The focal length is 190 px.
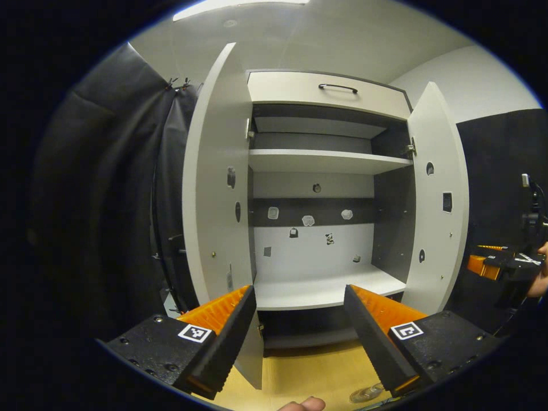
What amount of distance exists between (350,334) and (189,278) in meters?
0.73

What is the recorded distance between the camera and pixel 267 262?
677mm

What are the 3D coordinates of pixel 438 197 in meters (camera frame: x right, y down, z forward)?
(0.400, -0.024, 0.313)

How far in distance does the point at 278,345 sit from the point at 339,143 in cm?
88.3

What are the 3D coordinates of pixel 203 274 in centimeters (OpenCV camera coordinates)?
(-6.9, 7.4, 15.4)

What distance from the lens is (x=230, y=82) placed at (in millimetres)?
204

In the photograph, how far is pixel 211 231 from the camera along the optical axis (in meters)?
0.19

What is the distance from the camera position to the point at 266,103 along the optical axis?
414mm

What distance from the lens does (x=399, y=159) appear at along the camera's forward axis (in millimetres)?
434

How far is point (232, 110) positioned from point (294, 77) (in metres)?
0.32

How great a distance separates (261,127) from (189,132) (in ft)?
1.74

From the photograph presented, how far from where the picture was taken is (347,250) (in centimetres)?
68.3

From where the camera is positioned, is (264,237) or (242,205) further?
(264,237)

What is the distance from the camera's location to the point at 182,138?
0.74m

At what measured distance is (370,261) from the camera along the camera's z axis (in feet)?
2.25

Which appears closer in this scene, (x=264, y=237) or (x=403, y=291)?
(x=403, y=291)

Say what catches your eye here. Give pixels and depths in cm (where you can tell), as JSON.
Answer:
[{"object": "yellow bench", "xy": [305, 371]}, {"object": "cabinet", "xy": [322, 162], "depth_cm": 52.3}]

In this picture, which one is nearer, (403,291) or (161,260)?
(403,291)
